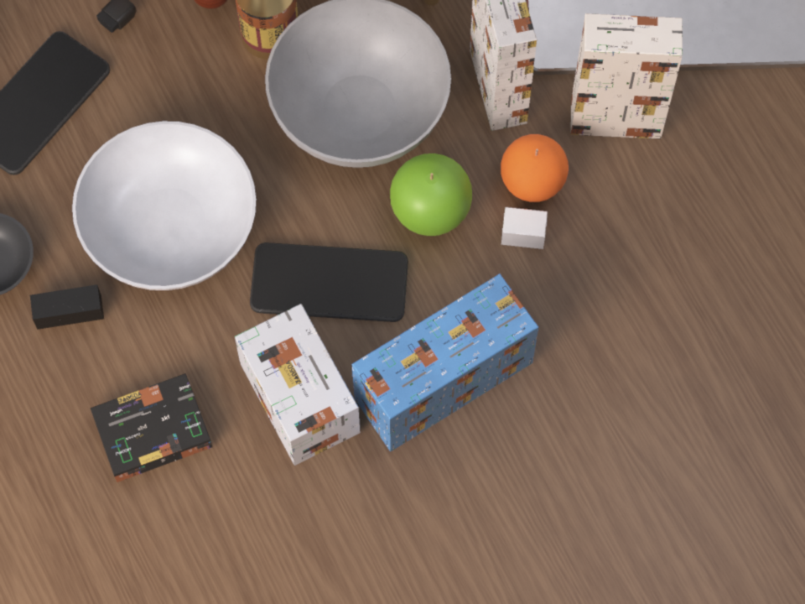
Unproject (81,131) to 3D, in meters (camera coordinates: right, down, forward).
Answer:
(-0.325, -0.173, 2.117)

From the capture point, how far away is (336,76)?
213.3 cm

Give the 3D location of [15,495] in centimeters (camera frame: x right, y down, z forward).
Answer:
(-36.6, 18.3, 197.8)

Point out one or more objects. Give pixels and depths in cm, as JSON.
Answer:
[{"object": "box", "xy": [151, 427], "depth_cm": 197.5}]

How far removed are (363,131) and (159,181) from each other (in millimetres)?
211

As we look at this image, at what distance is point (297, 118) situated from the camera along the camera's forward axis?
6.892ft

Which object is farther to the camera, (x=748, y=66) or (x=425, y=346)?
(x=748, y=66)

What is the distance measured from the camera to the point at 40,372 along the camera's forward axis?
2.02m

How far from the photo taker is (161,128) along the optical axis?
207.4 centimetres

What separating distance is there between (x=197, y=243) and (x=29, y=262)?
0.16 meters

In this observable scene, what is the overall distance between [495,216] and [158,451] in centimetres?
41.0

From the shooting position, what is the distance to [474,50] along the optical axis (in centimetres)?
211.8

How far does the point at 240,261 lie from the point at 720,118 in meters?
0.51

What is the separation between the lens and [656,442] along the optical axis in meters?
2.00

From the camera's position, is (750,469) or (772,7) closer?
(750,469)

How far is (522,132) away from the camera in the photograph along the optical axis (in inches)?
83.31

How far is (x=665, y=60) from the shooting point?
1.96m
